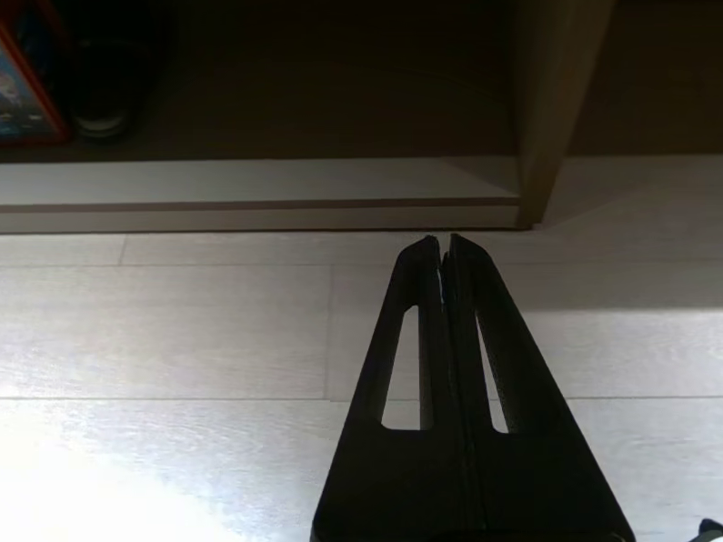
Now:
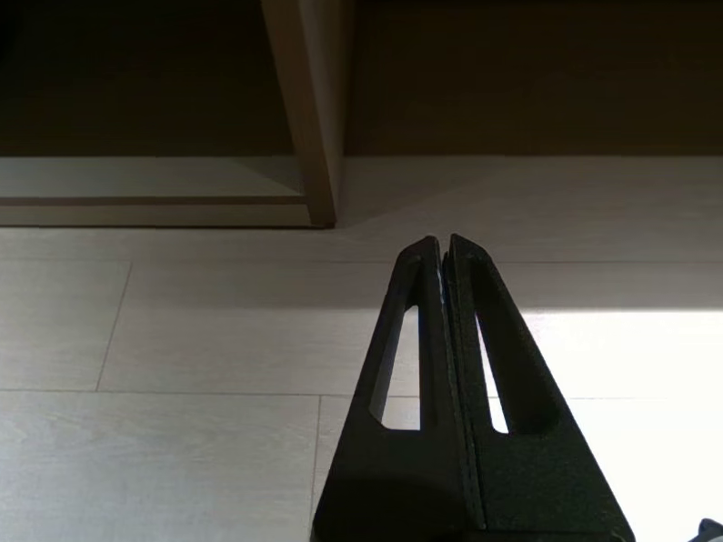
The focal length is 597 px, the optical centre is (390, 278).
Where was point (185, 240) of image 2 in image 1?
[383, 243]
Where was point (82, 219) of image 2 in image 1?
[280, 223]
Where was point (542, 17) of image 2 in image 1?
[696, 15]
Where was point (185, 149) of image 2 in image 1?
[386, 151]
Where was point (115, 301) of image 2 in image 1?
[325, 306]
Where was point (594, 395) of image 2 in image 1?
out of view
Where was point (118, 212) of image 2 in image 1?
[321, 215]
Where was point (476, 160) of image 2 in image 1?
[661, 159]
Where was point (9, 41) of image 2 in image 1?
[176, 42]
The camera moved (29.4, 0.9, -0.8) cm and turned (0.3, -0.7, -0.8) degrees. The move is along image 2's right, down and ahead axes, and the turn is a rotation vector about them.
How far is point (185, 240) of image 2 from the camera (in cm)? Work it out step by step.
Match in image 1: (383, 243)
Lens distortion: small
Corrected for the turn = (383, 243) rotated by (-0.3, 0.7, 0.8) degrees = (391, 246)
Parallax in x = 391 - 185 = 206 px
Pixels from centre = 391 - 390 = 1 px
Depth = (focal length × move right - pixels from centre × move ahead) / parallax = (597 × 29.4 - 1 × (-0.8)) / 206 = (17551.8 - (-0.8)) / 206 = 17552.6 / 206 = 85.2 cm
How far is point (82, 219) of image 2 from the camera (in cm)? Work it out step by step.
Match in image 1: (280, 223)
Lens distortion: small
Corrected for the turn = (280, 223) rotated by (-0.3, 0.7, 0.8) degrees = (288, 225)
Parallax in x = 288 - 82 = 206 px
Pixels from centre = 288 - 390 = -102 px
Depth = (focal length × move right - pixels from centre × move ahead) / parallax = (597 × 29.4 - (-102) × (-0.8)) / 206 = (17551.8 - 81.6) / 206 = 17470.2 / 206 = 84.8 cm
